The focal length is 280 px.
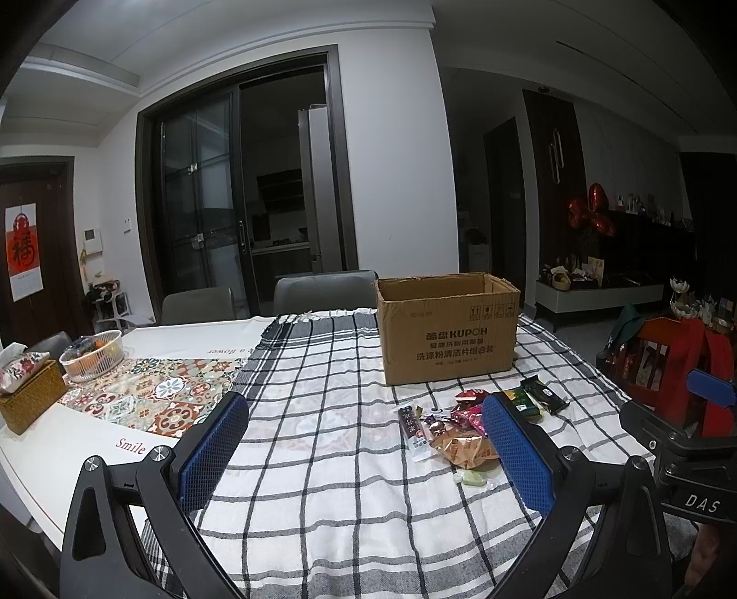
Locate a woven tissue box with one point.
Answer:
(28, 396)

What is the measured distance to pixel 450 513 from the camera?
0.741 feet

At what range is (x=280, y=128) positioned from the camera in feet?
9.838

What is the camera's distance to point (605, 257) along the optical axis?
208.1cm

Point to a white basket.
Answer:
(92, 355)

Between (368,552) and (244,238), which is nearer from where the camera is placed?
(368,552)

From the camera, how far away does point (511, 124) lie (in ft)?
7.317

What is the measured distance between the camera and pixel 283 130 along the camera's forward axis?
120.52 inches

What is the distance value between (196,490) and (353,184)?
160.7 cm

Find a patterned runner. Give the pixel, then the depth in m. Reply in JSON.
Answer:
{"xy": [152, 396], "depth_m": 0.461}

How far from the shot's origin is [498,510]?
215 millimetres

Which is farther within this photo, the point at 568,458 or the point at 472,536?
the point at 472,536

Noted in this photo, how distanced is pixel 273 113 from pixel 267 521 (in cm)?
369.2

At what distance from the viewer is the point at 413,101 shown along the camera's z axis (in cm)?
129.4

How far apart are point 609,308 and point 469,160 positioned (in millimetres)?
2590

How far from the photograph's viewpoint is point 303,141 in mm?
1622

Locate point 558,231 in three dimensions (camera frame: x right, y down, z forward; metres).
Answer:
(1.846, -0.780, 2.176)

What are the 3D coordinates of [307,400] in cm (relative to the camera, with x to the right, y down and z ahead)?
(-9.5, 14.4, 45.0)

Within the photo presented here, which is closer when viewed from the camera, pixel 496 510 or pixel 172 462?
pixel 172 462

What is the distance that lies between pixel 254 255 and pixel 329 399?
3.471m
